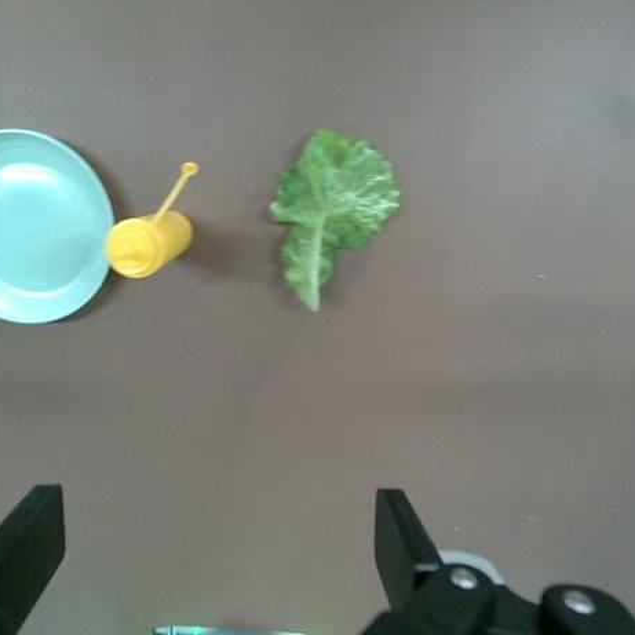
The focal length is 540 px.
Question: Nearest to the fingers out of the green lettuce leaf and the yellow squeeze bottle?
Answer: the yellow squeeze bottle

